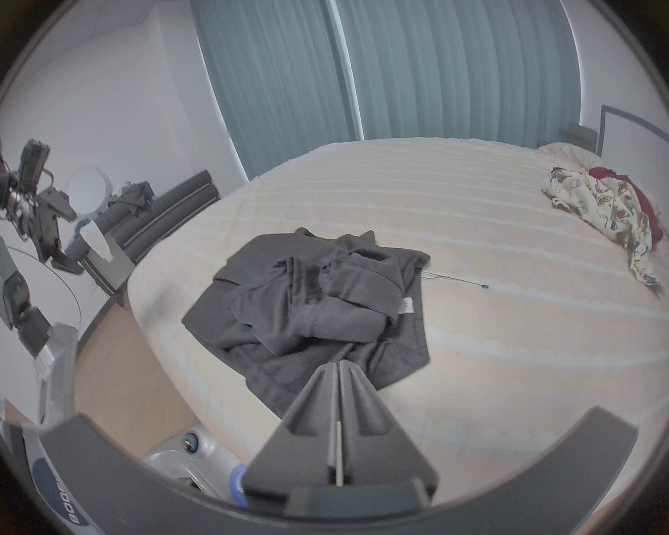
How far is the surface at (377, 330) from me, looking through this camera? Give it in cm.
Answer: 13.3 cm
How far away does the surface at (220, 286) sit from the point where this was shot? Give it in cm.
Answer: 23.7 cm
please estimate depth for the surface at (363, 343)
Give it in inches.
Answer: 5.2 in
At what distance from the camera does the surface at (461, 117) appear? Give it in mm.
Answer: 940 mm
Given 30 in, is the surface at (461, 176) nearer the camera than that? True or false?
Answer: true
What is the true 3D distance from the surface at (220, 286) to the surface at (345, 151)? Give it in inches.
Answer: 37.2 in
